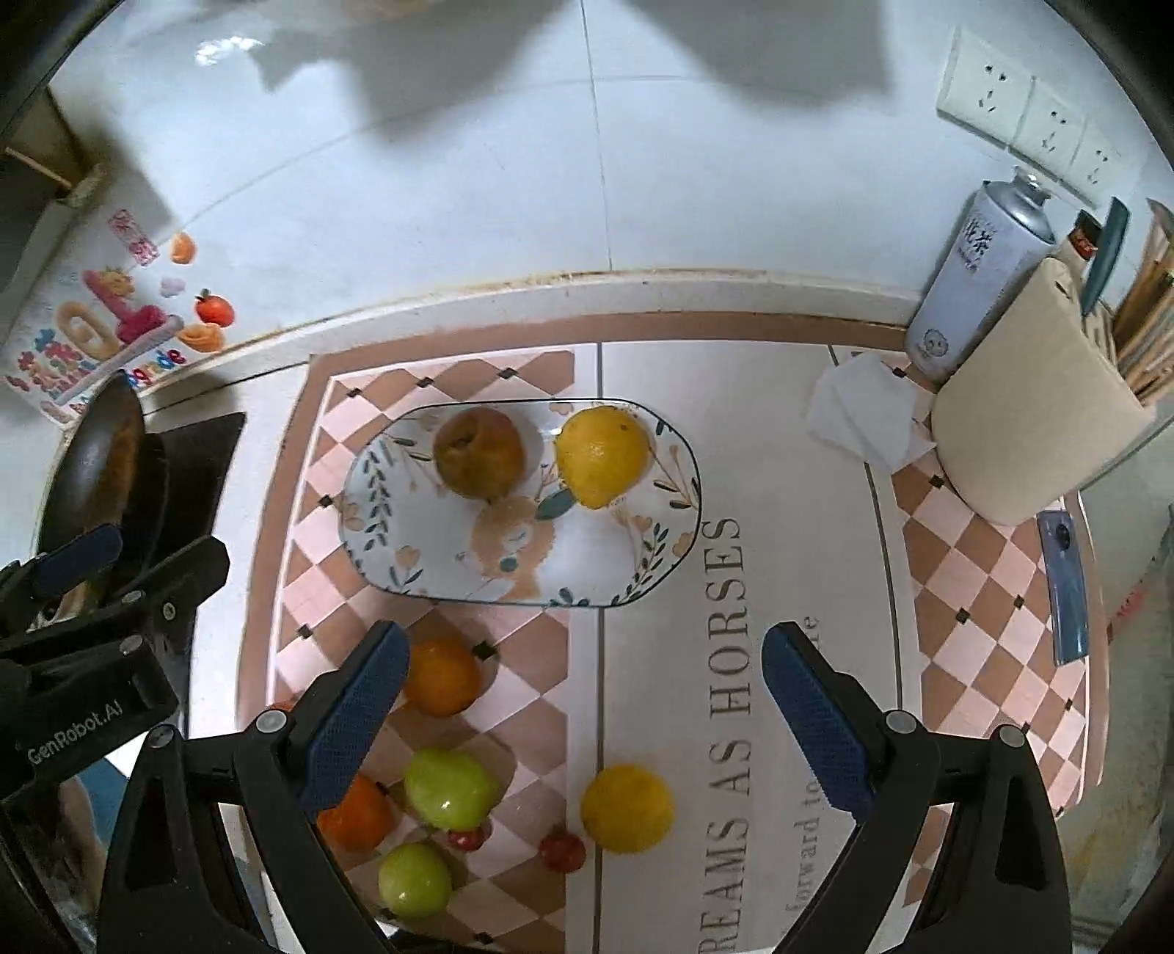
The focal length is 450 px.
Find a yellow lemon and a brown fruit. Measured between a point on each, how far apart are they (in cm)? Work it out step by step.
Yellow lemon: at (602, 457), depth ≈ 29.1 cm
Brown fruit: at (479, 452), depth ≈ 29.6 cm
Difference in the image plane ≈ 8.2 cm
Depth difference = 29.6 - 29.1 = 0.5 cm
Distance = sqrt(difference in the image plane^2 + depth difference^2) = sqrt(8.2^2 + 0.5^2) = 8.2 cm
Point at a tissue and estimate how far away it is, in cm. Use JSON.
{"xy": [863, 412], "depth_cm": 33.3}
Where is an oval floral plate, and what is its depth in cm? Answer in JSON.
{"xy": [412, 558], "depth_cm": 32.8}
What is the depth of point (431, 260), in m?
0.356
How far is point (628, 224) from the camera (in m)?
0.328
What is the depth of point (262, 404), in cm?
43.3
